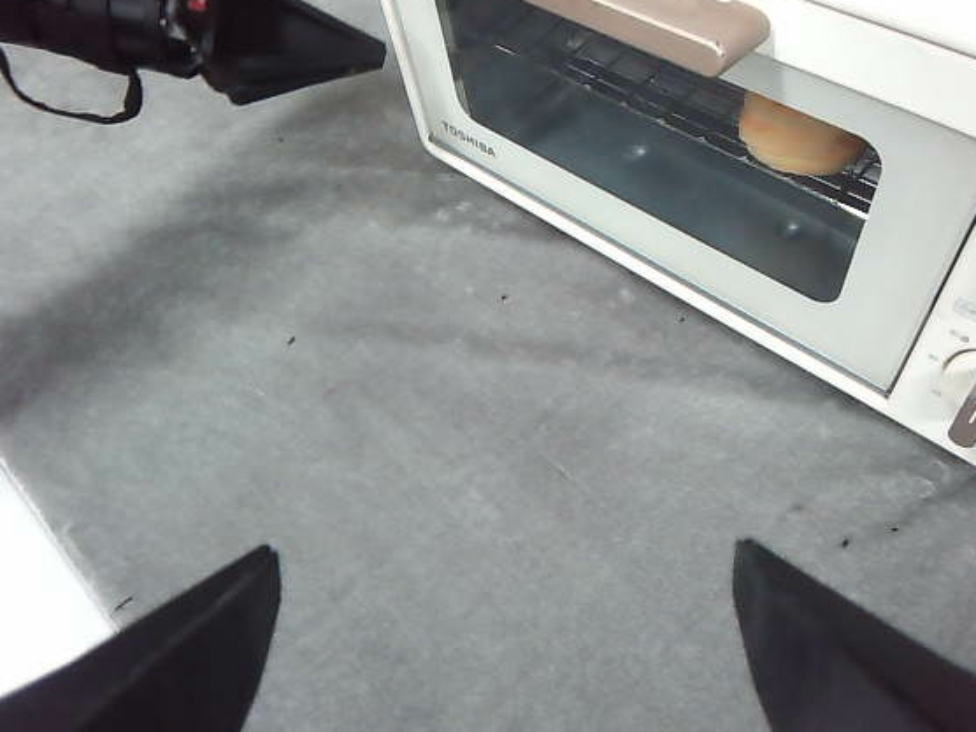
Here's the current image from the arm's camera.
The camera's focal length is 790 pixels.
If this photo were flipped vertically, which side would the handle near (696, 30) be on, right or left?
Right.
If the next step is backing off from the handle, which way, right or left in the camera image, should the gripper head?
Left.
